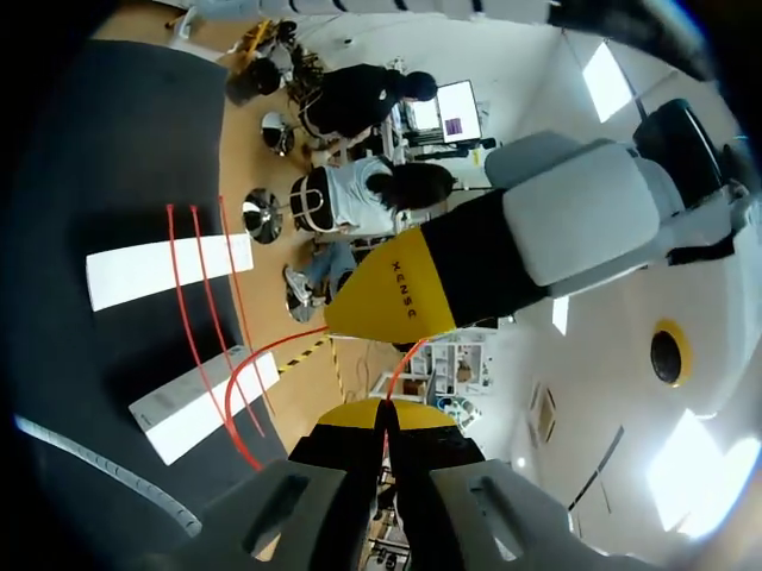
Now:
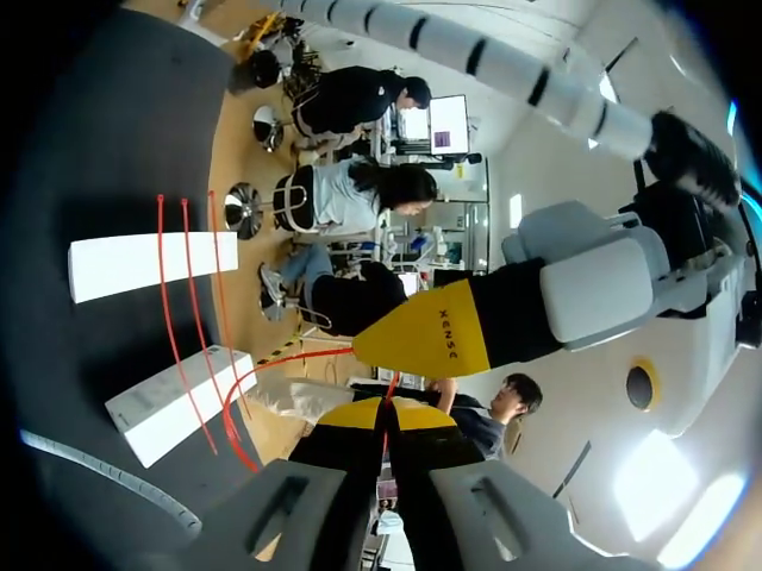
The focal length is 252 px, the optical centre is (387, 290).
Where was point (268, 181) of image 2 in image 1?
[284, 184]
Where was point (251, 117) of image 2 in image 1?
[259, 124]
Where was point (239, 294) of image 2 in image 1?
[263, 297]
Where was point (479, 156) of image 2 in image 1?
[493, 141]
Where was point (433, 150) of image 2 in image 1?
[446, 138]
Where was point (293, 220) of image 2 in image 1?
[313, 222]
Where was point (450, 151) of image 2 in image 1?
[463, 138]
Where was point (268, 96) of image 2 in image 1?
[273, 102]
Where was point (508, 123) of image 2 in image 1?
[518, 105]
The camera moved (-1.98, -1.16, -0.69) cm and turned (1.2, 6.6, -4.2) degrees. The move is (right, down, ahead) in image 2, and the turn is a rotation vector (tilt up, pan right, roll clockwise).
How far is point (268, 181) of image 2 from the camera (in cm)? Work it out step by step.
Match in image 1: (284, 184)
Lens distortion: too large to triangulate
Estimated depth ≈ 158.1 cm
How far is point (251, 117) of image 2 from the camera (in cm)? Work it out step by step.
Match in image 1: (259, 124)
Lens distortion: too large to triangulate
Estimated depth ≈ 123.3 cm
